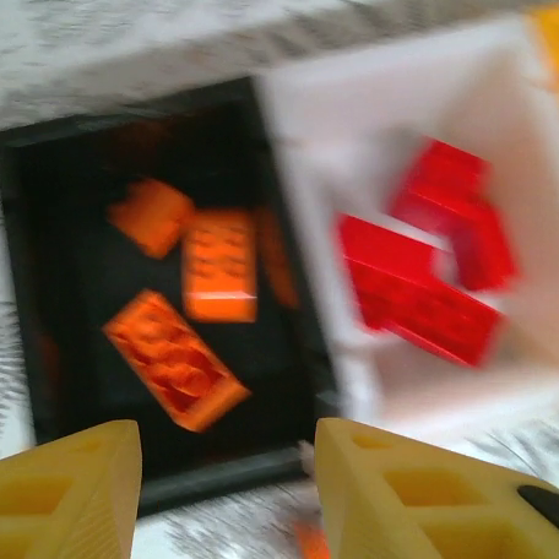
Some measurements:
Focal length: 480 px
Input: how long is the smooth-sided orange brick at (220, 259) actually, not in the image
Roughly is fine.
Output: 6 centimetres.
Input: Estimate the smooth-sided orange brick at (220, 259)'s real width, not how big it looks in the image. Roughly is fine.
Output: 4 centimetres.
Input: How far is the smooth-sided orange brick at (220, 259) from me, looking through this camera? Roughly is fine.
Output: 25 centimetres.
